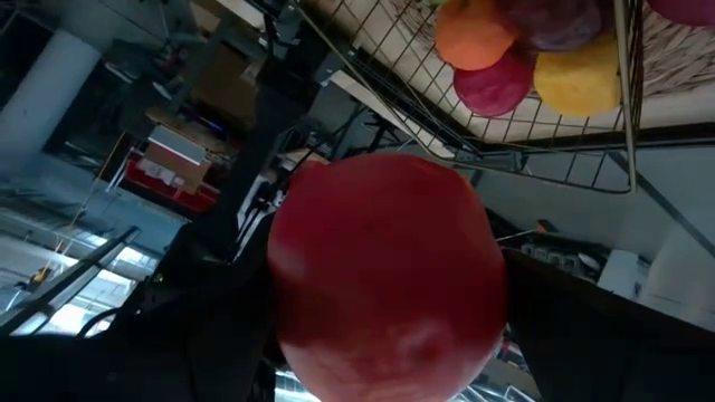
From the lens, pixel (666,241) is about 270.2 centimetres away.
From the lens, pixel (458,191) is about 9.1 centimetres away.
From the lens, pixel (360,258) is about 8.2 centimetres away.
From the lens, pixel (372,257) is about 8.2 centimetres away.
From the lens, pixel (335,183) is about 8.9 centimetres away.
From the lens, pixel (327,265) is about 8.3 centimetres away.
